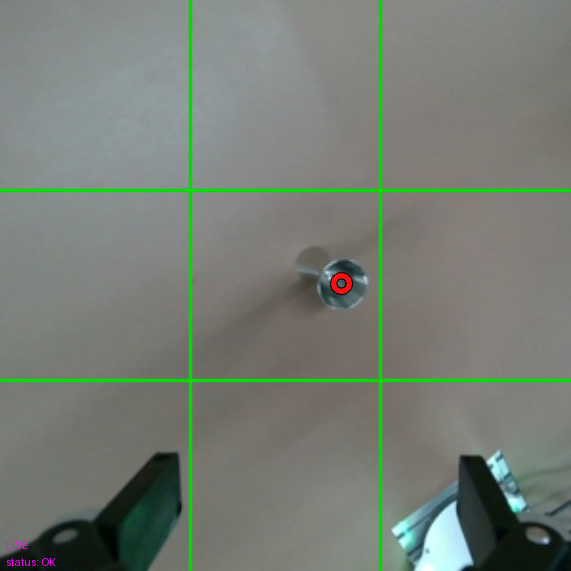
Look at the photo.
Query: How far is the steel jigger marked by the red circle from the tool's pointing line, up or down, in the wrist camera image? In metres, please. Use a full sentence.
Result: Aligning the fingers with the steel jigger marked by the red circle, as seen in the wrist camera, takes a vertical move of 0.036 m up.
